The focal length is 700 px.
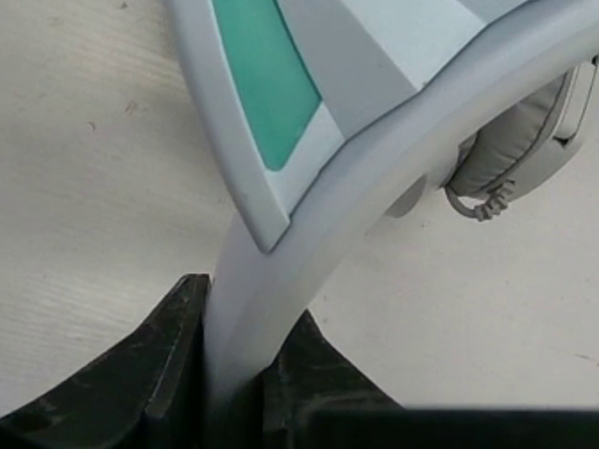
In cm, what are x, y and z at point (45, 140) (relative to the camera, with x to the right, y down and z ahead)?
(-11.3, -3.7, 30.6)

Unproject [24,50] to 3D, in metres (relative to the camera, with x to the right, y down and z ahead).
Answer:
(-0.120, -0.075, 0.298)

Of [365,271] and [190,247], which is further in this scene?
[365,271]

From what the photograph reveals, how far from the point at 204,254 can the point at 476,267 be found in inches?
6.08

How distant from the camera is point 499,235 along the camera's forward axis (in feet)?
1.304

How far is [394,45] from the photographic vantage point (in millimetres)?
76

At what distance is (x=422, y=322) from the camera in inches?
15.23

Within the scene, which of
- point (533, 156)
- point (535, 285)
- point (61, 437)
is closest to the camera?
point (61, 437)

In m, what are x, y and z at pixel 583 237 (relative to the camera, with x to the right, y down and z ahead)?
(0.166, 0.007, 0.418)

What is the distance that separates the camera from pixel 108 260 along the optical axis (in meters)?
0.322

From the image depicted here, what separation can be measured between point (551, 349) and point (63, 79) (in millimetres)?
310

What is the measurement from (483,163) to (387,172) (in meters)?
0.219

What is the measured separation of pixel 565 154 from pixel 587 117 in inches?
0.66

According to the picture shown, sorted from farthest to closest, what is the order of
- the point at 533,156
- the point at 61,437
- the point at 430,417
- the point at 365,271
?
1. the point at 365,271
2. the point at 533,156
3. the point at 61,437
4. the point at 430,417

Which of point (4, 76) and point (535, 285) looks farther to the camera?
point (535, 285)

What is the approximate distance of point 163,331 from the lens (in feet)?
0.358

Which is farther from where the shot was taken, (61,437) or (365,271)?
(365,271)

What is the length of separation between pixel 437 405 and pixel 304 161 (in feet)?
1.117

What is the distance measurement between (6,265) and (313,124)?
0.263 meters

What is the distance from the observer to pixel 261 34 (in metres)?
0.077

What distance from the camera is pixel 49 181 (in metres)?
0.308

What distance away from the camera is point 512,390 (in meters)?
0.414

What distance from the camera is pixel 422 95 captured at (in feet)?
0.258
